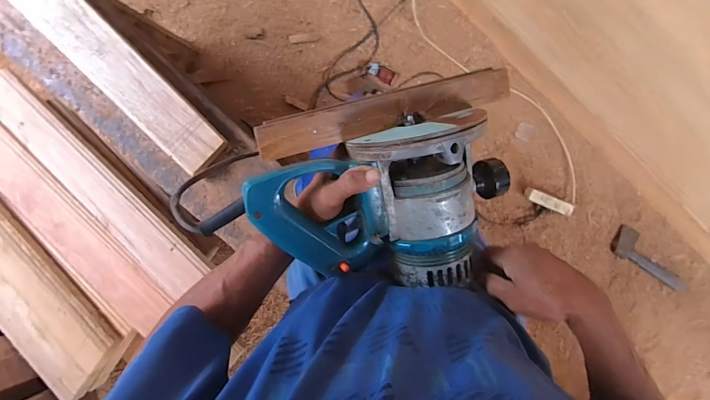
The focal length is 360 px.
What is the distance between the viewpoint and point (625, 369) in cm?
35.0

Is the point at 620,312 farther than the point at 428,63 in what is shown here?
Yes

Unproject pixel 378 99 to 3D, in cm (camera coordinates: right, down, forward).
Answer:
(2.5, -10.7, 38.7)

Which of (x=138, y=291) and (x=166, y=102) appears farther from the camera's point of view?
(x=138, y=291)

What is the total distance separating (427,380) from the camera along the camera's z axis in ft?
0.927

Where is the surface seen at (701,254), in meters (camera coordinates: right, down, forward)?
(1.227, 0.191, 1.288)

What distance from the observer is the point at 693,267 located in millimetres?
1305

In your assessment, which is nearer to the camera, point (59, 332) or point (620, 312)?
point (59, 332)

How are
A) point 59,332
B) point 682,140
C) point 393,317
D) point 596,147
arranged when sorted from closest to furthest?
1. point 393,317
2. point 59,332
3. point 682,140
4. point 596,147

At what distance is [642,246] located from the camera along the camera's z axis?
1303 millimetres

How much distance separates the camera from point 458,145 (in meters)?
0.344

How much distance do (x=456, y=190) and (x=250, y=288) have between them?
0.251m

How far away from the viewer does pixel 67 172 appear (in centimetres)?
76.5

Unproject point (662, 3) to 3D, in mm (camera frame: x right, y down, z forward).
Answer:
(693, -442, 820)

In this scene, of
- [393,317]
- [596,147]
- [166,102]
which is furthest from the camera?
[596,147]

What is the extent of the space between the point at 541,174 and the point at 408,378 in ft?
3.901

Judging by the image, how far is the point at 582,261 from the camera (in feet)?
4.259

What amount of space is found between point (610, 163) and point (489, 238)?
47.5 cm

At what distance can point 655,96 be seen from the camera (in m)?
1.004

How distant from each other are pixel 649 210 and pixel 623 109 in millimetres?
426

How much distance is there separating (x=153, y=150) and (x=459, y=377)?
0.630 meters

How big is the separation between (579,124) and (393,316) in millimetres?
1184

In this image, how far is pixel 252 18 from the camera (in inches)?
46.29
